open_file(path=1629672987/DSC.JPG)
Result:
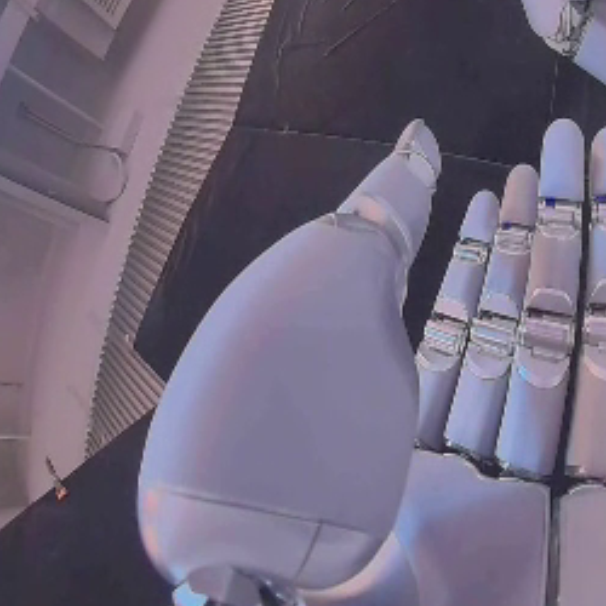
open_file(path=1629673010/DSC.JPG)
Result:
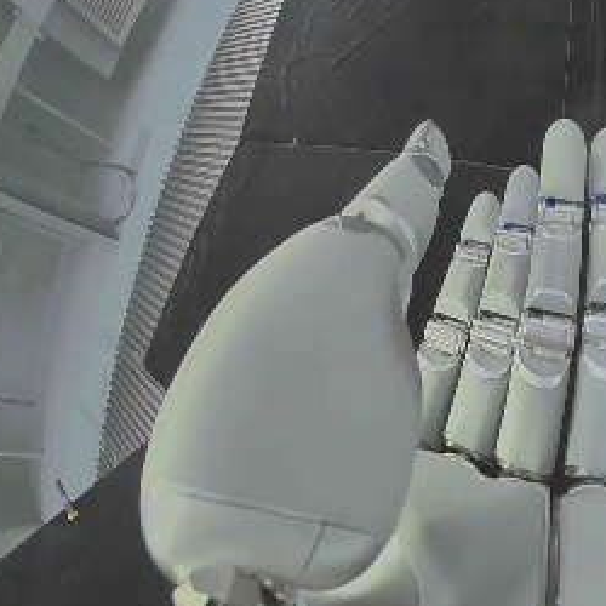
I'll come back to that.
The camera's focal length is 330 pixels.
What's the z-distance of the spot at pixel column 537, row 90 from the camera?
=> 0.55m
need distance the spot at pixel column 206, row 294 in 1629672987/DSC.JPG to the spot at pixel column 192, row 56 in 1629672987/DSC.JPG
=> 1.16m
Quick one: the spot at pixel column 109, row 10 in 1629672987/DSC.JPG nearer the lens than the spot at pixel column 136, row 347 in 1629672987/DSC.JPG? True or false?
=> False
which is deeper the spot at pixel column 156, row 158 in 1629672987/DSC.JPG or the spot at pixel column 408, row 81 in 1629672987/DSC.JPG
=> The spot at pixel column 156, row 158 in 1629672987/DSC.JPG
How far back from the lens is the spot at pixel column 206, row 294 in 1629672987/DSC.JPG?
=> 1.04m
